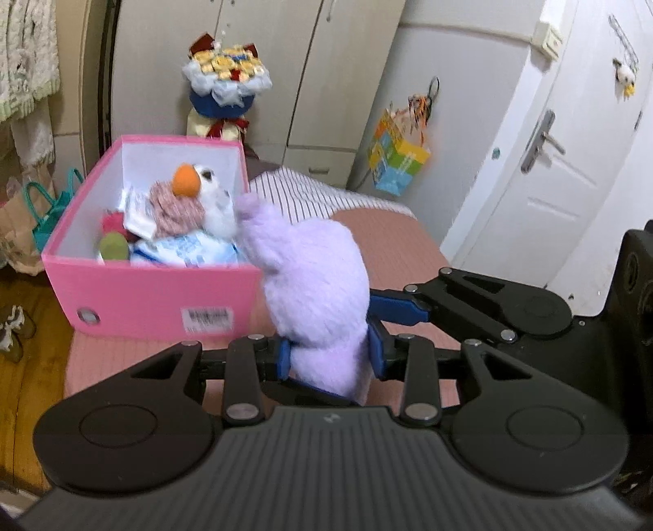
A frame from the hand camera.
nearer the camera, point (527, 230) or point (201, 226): point (201, 226)
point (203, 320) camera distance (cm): 25.9
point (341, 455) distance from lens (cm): 4.7
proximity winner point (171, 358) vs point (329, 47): point (171, 358)
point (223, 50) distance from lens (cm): 69.0
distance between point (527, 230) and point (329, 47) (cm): 100.8
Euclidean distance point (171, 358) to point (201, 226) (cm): 31.3
